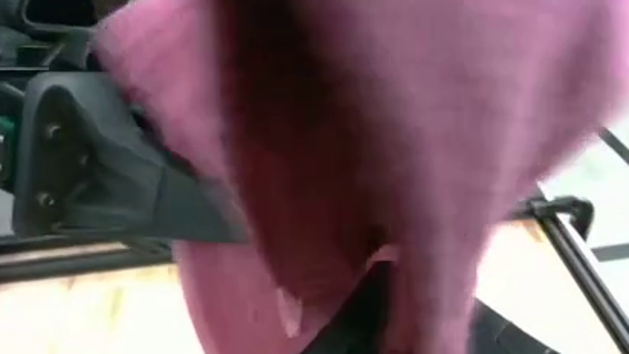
Determine whether the surface at (133, 211) or the surface at (437, 241) is closer to the camera.
surface at (437, 241)

Determine whether the surface at (602, 200) or the surface at (3, 127) is closer to the camera.
surface at (3, 127)

Determine whether the surface at (80, 124) or the surface at (556, 319) is closer to the camera.
surface at (80, 124)

